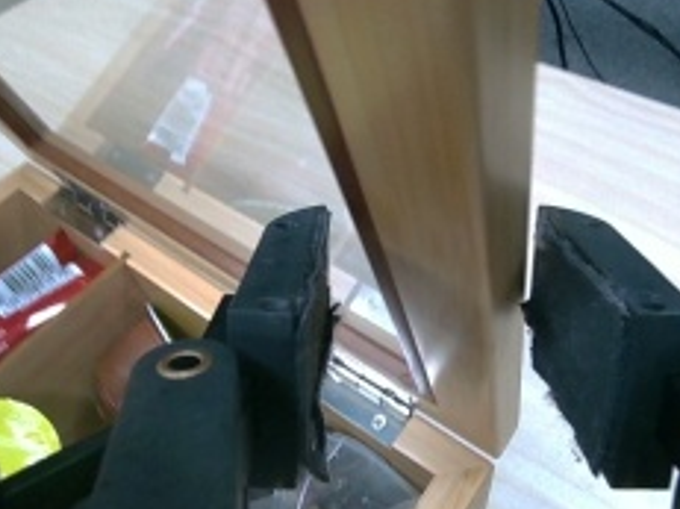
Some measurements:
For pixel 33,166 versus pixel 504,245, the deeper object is pixel 33,166.
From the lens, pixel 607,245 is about 8.4 centimetres away.
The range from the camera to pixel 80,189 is 26.5 centimetres.
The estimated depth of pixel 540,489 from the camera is 24.7 centimetres.
